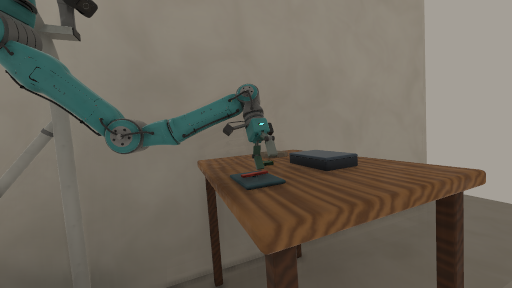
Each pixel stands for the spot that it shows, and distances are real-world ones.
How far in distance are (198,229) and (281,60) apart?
4.361 feet

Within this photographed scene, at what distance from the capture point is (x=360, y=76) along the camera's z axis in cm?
179.8

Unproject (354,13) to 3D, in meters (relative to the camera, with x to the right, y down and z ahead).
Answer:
(0.863, -1.143, 1.747)

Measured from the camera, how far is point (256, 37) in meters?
1.415

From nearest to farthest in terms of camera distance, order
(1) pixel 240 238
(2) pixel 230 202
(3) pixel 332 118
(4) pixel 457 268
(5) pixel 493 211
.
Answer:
(2) pixel 230 202 < (4) pixel 457 268 < (1) pixel 240 238 < (3) pixel 332 118 < (5) pixel 493 211

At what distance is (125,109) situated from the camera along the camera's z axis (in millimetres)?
1135

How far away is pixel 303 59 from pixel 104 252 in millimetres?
1822

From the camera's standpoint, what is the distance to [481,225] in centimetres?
170.0

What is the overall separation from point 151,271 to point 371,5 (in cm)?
271.6

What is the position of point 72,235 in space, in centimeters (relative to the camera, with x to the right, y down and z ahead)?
(-77.5, 38.6, 84.2)

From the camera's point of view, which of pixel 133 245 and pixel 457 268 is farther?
pixel 133 245

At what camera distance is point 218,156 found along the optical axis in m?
1.342

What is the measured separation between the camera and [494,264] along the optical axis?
1.247 m

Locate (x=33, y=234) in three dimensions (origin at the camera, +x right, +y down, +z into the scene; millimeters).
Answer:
(-1121, 456, 1005)

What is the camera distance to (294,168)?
771 millimetres

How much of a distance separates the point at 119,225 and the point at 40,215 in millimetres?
354

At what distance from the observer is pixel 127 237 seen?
115.9 centimetres

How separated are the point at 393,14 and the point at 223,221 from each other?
2435mm

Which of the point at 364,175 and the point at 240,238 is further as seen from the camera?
the point at 240,238

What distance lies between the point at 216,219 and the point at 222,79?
89.7 centimetres

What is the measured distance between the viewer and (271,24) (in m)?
1.455

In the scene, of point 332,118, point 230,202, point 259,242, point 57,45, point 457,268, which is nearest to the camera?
point 259,242

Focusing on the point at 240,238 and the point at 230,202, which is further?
the point at 240,238
